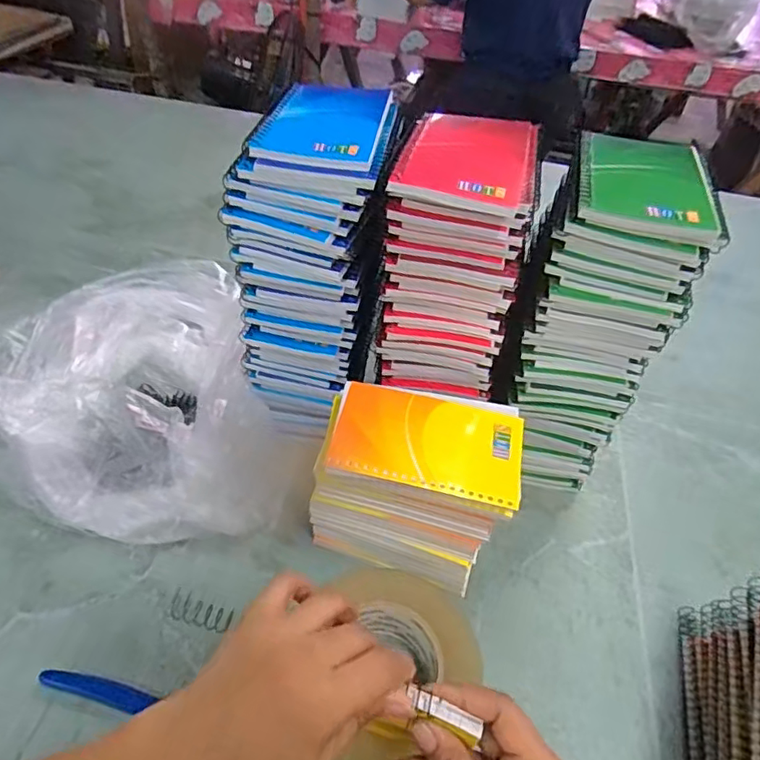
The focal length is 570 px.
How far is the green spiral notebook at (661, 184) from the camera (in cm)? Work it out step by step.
Edges: (576, 211), (727, 230)
True size ≈ 10.4 cm
Size in pixels = √((727 − 576)² + (230 − 211)²) = 152 px
Distance from the camera = focal length × true size ÷ size in pixels = 570 × 10.4 ÷ 152 = 39.0 cm
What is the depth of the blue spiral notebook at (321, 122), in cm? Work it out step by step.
Edges: (253, 129), (385, 143)
True size ≈ 9.7 cm
Size in pixels = √((385 − 253)² + (143 − 129)²) = 133 px
Distance from the camera = focal length × true size ÷ size in pixels = 570 × 9.7 ÷ 133 = 41.6 cm
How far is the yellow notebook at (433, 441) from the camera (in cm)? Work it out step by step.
Edges: (330, 418), (520, 468)
True size ≈ 13.8 cm
Size in pixels = √((520 − 330)² + (468 − 418)²) = 196 px
Distance from the camera = focal length × true size ÷ size in pixels = 570 × 13.8 ÷ 196 = 40.1 cm
